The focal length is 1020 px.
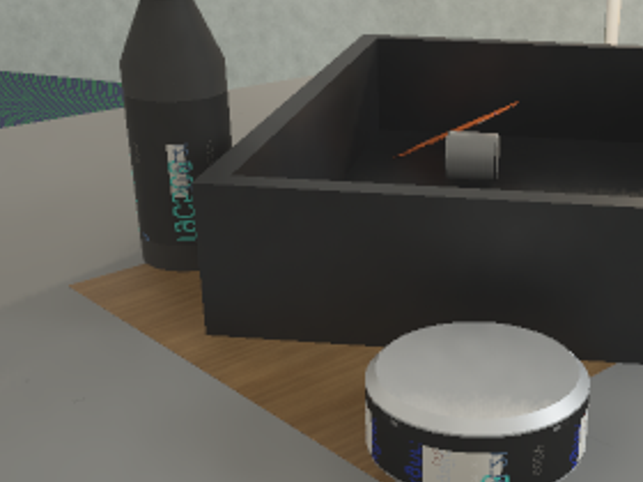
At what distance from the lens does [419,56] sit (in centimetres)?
79.0

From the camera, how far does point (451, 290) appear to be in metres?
0.45

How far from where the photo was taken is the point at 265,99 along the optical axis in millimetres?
932

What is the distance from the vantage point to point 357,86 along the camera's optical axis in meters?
0.73

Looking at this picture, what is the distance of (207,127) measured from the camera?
0.54 meters

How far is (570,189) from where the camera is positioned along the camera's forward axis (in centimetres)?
66.9

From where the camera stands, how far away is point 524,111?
30.88 inches

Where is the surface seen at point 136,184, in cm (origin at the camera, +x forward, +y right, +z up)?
(56.3, -9.6, 2.9)

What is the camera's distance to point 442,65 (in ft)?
2.58

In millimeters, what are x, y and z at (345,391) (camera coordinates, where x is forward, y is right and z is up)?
(435, 10, -64)

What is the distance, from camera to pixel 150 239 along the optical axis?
22.33 inches

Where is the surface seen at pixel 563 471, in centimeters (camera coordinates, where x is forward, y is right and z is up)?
(35.7, 8.7, -8.3)
